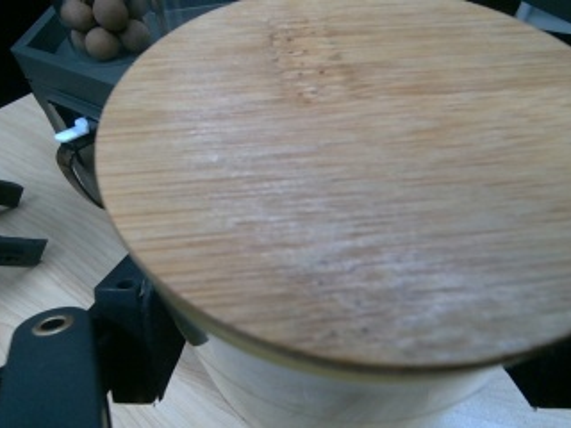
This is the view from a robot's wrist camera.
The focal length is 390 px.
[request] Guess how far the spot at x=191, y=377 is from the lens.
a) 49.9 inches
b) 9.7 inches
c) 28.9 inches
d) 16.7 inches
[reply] b)
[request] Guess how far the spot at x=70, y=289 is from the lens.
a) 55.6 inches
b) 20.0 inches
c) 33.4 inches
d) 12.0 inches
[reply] d)
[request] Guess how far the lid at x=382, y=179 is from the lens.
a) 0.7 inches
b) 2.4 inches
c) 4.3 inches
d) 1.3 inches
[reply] b)
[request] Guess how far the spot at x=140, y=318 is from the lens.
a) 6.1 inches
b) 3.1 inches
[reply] b)
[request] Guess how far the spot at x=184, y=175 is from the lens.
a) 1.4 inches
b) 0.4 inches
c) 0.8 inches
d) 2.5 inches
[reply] d)
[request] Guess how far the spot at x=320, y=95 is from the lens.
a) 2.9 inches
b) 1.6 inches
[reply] a)
